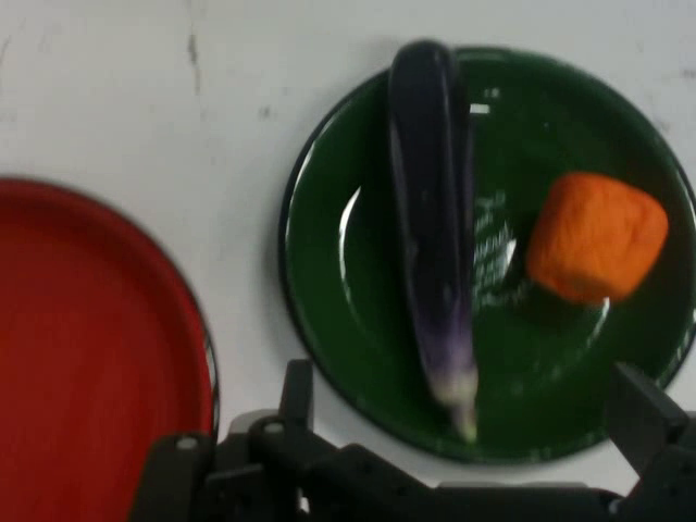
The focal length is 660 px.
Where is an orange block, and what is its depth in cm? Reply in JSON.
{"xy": [595, 236], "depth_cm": 31.3}
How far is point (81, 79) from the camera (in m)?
0.395
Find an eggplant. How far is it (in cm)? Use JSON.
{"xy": [435, 238], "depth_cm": 31.5}
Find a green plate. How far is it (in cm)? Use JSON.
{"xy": [326, 272], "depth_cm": 35.6}
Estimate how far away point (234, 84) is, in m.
0.396
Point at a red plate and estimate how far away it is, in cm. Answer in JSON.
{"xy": [87, 348], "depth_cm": 34.9}
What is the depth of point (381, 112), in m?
0.369
